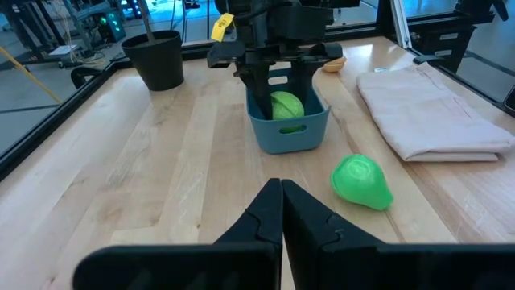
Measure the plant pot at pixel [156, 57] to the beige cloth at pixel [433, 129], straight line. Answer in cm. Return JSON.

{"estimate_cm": 48.7}

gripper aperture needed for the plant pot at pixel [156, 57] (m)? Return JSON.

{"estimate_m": 0.095}

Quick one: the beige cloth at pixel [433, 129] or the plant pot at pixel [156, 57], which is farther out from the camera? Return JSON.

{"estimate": "plant pot"}

